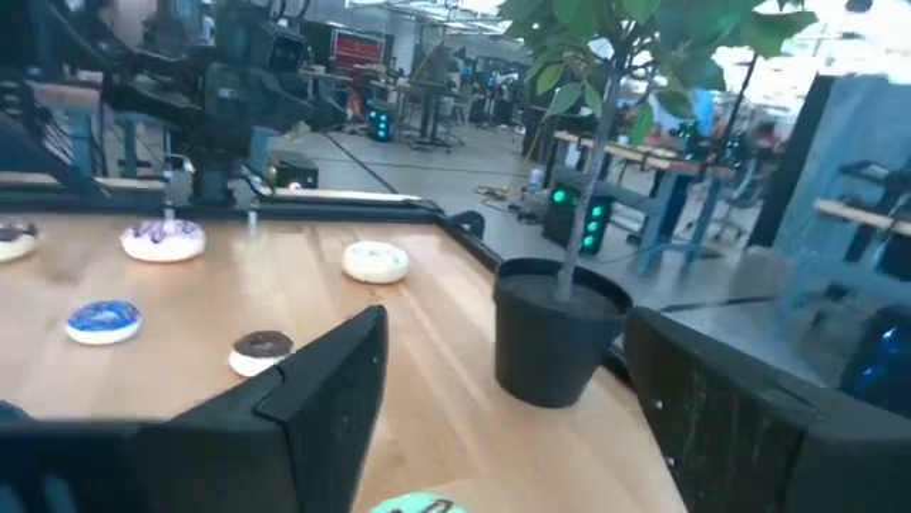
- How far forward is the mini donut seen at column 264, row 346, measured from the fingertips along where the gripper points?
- About 9.3 inches.
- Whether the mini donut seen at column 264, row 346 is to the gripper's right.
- no
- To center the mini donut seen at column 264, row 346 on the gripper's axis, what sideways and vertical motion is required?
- Left by 6.7 inches and down by 5.9 inches.
